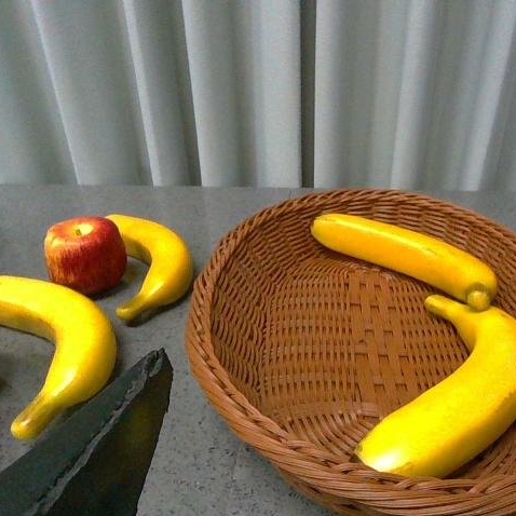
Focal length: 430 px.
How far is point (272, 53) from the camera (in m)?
0.568
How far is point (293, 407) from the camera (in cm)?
27.0
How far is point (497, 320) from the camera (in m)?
0.303
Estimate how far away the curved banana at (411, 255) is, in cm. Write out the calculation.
True size ≈ 16.9 cm
Opposite edges: (319, 217), (495, 290)
Apparent size = √((495 - 319)² + (290 - 217)²) = 191 px
Distance = focal length × true size / apparent size = 430 × 16.9 / 191 = 38.0 cm
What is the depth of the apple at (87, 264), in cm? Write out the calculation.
True size ≈ 6.9 cm
Opposite edges: (76, 218), (95, 294)
Apparent size = √((95 - 76)² + (294 - 218)²) = 78 px
Distance = focal length × true size / apparent size = 430 × 6.9 / 78 = 38.0 cm
